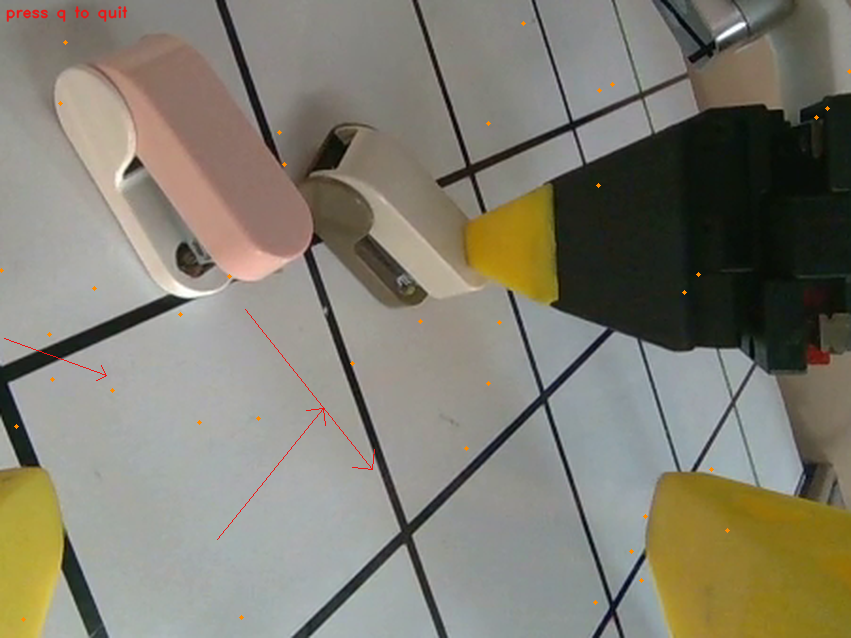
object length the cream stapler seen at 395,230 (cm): 6
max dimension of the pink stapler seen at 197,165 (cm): 6
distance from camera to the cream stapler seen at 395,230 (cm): 23
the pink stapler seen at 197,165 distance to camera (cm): 17
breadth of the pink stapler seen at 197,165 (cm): 4
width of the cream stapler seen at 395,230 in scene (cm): 4
